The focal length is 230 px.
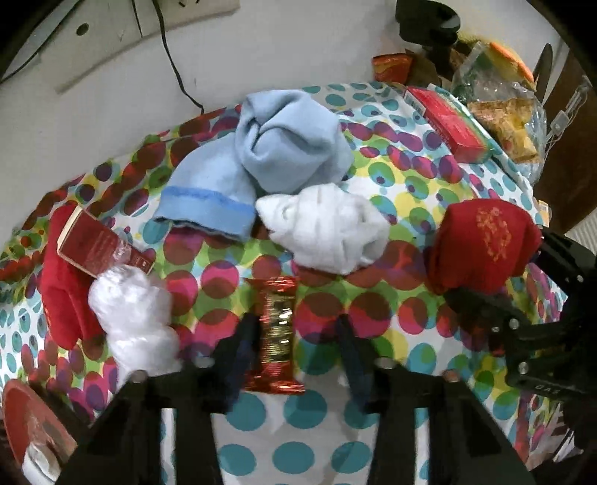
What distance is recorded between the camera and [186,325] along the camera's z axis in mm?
124

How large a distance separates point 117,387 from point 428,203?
0.27 m

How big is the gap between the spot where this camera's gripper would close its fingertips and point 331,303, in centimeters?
2.3

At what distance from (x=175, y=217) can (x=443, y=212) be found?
19.7 centimetres

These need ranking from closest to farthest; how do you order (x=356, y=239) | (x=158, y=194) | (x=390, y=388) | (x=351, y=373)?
1. (x=390, y=388)
2. (x=351, y=373)
3. (x=356, y=239)
4. (x=158, y=194)

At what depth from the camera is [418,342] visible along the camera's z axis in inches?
4.77

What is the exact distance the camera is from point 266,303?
0.365ft

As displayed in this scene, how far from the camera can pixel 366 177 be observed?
0.17 meters

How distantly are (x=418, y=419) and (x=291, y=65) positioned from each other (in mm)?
334

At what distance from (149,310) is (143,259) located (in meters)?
0.05

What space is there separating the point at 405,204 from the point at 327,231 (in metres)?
0.09

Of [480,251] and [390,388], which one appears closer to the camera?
[390,388]

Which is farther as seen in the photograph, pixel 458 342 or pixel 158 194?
pixel 158 194

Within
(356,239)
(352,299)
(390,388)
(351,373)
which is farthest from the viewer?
(352,299)

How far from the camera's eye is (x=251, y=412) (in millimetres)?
106

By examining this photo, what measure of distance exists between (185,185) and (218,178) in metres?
0.02

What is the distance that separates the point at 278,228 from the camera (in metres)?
0.12

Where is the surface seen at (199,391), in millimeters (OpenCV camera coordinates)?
(-32, 45, 62)

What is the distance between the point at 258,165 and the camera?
0.361 feet

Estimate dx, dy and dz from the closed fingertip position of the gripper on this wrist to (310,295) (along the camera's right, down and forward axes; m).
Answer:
(0.009, -0.013, 0.002)

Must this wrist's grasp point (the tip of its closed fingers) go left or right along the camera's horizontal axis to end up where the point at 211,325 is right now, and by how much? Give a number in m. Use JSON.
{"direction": "left", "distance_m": 0.049}

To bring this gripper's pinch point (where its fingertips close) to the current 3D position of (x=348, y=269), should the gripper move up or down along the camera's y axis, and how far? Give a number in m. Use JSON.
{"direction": "up", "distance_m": 0.029}

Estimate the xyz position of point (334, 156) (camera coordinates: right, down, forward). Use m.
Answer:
(0.025, -0.063, 0.131)

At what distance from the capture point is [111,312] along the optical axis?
79 mm

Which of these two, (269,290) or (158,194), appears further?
(158,194)

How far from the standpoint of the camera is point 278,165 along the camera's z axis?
0.11 metres

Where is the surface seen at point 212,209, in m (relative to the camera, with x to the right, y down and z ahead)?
(-0.046, -0.027, 0.120)
